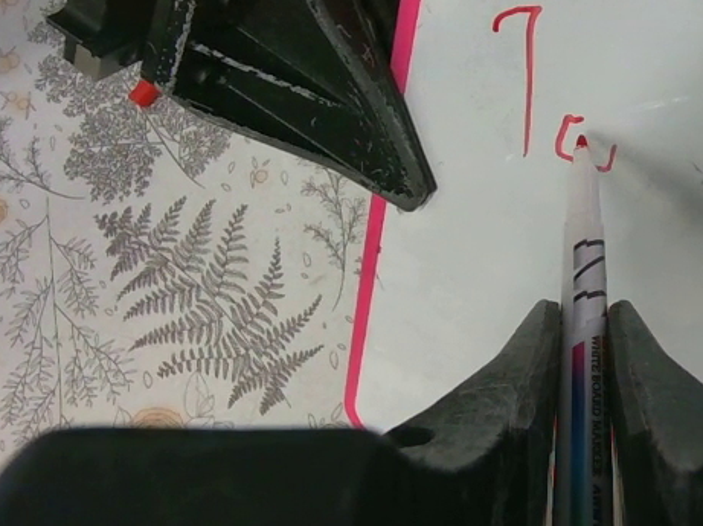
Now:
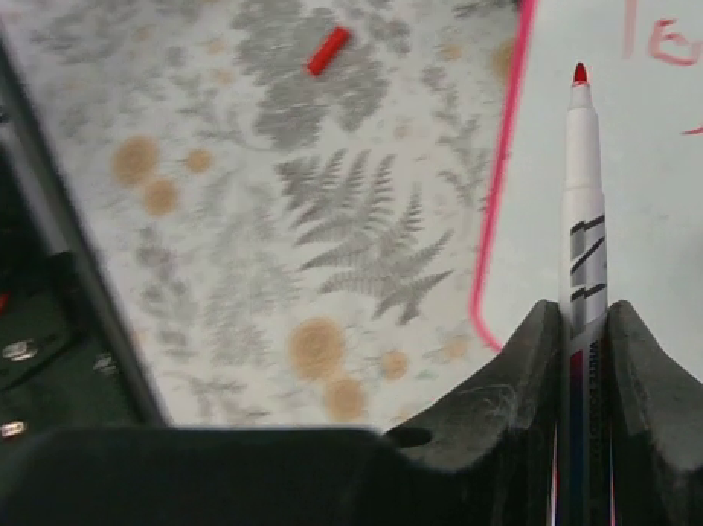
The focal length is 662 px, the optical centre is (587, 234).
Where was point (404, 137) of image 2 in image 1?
[261, 184]
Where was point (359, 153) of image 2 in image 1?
[203, 202]
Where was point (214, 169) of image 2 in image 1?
[10, 222]
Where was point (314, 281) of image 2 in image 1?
[149, 361]
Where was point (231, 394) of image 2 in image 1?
hidden
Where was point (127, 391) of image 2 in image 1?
out of view
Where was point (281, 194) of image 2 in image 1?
[103, 253]
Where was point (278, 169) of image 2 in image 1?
[98, 223]
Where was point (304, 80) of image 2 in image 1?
[130, 110]
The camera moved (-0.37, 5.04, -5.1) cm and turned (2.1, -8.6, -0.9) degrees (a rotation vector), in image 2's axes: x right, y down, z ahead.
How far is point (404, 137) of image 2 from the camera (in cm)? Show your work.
Match in image 1: (261, 184)
Lens distortion: small
Without the rotation = (261, 184) rotated by (-2.1, 8.6, 0.9) degrees = (378, 207)
Shift in y = 207 - 137 = 70 px
Pixels from centre = 207 - 234 = -27 px
Depth = (focal length · move down - pixels from centre · move ahead) / shift = (662 · 5.04 - (-27) · (-5.1)) / 70 = (3336.48 - 137.7) / 70 = 3198.78 / 70 = 45.7 cm
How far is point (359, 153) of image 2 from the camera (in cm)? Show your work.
Match in image 1: (203, 202)
Lens distortion: small
Without the rotation = (203, 202) rotated by (-2.1, 8.6, 0.9) degrees = (327, 223)
Shift in y = 223 - 153 = 70 px
Pixels from centre = 223 - 234 = -11 px
Depth = (focal length · move down - pixels from centre · move ahead) / shift = (662 · 5.04 - (-11) · (-5.1)) / 70 = (3336.48 - 56.1) / 70 = 3280.38 / 70 = 46.9 cm
